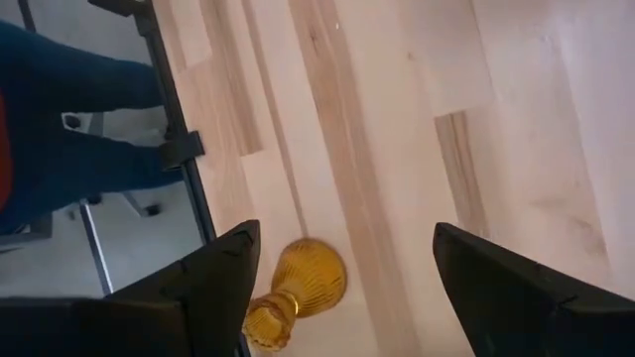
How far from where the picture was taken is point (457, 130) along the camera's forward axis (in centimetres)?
23.9

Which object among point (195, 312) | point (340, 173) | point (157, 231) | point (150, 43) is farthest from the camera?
point (157, 231)

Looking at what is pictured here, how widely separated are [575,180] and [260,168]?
0.806 feet

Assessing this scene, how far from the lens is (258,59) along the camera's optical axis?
0.289m

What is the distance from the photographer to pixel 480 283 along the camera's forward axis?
81mm

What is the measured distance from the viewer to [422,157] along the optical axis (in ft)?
0.823

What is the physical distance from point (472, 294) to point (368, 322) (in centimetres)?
22.4

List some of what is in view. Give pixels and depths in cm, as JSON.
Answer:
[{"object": "amber cup", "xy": [297, 283], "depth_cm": 26.4}]

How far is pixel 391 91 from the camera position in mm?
252

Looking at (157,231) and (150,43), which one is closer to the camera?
(150,43)

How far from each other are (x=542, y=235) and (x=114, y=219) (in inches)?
63.57

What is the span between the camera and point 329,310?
0.296m

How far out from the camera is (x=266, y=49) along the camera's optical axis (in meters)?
0.285

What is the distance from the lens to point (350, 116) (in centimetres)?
26.7

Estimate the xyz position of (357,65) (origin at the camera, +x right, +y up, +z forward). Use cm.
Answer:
(3.2, 9.2, 25.9)

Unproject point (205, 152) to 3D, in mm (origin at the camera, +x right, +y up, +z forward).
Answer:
(-113, 28, 323)

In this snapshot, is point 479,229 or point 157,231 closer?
point 479,229

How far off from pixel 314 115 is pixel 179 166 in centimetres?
15.8
